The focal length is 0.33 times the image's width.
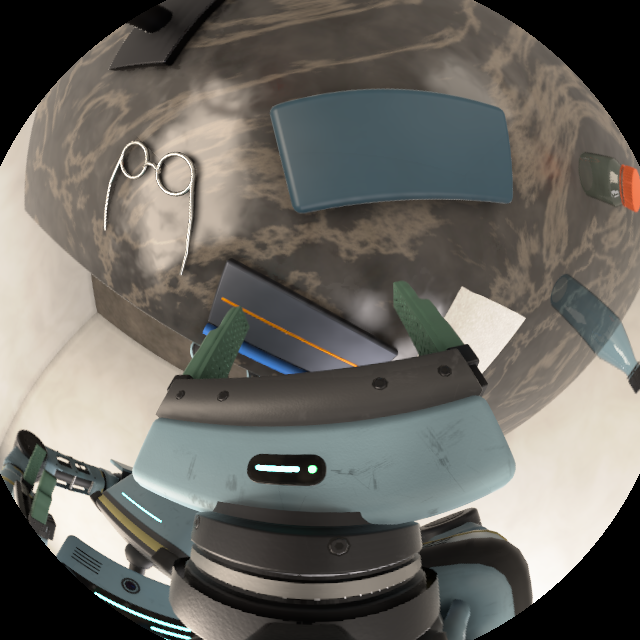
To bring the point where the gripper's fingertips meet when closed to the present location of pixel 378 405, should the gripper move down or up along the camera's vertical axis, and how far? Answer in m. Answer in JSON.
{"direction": "down", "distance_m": 0.033}

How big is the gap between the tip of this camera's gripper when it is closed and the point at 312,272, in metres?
0.062

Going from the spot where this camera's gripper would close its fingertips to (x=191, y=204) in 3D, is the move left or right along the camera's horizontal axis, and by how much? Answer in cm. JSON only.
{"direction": "left", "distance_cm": 12.1}

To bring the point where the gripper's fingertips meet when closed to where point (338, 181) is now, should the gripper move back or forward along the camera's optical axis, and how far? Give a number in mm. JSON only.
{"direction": "back", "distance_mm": 23}

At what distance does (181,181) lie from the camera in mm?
148

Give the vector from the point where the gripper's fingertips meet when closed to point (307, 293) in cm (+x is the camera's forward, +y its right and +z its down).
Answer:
(6.5, -1.0, -1.7)

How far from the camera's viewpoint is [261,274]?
0.202 metres

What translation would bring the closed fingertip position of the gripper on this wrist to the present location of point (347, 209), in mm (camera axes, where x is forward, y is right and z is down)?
(13, 26, -84)

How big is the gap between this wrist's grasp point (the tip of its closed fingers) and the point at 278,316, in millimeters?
81

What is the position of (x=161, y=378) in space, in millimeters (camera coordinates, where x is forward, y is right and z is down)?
(1397, -1322, 488)

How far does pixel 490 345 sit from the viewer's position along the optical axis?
0.241 m

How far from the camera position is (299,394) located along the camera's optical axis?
60mm

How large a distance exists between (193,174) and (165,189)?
41 mm

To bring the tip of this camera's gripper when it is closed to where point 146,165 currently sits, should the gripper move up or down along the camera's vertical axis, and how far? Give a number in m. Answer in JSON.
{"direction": "up", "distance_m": 0.148}

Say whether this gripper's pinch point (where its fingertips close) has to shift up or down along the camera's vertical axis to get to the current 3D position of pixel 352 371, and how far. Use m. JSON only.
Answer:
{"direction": "down", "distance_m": 0.026}

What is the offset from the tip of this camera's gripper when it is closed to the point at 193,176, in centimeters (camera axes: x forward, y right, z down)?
(-1.1, -11.4, -12.2)

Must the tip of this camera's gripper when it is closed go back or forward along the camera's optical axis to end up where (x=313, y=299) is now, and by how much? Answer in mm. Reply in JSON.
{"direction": "forward", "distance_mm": 69}

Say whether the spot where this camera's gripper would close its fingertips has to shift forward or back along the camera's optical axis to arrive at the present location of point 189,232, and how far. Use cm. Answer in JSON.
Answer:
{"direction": "forward", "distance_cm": 2.3}

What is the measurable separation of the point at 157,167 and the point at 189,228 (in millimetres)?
81
